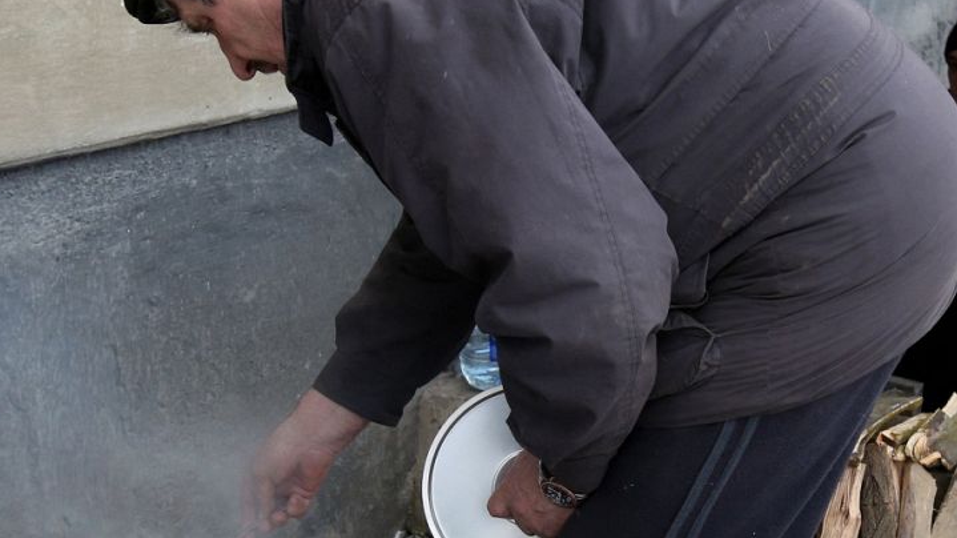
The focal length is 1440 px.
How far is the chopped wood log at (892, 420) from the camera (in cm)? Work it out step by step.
Endpoints: (857, 455), (919, 395)
Actual size ≈ 27.0 cm
Size in the image = √((919 − 857)² + (455 − 395)²) = 86 px
Distance from the camera = focal length × actual size / size in the image = 1440 × 27.0 / 86 = 452.1 cm
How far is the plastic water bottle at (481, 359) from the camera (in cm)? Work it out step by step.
Endpoints: (477, 327), (486, 391)
Actual size ≈ 20.6 cm
Size in the image = √((486 − 477)² + (391 − 327)²) = 65 px
Distance from the camera = focal length × actual size / size in the image = 1440 × 20.6 / 65 = 456.4 cm
